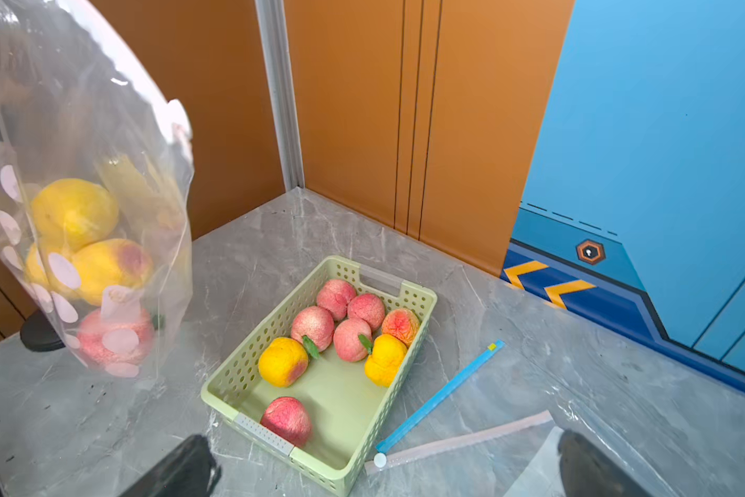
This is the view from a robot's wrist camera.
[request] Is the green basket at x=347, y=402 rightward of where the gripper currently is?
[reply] nope
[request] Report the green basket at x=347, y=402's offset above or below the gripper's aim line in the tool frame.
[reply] 31.5 centimeters down
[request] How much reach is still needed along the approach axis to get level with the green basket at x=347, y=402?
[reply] ~29.8 centimeters
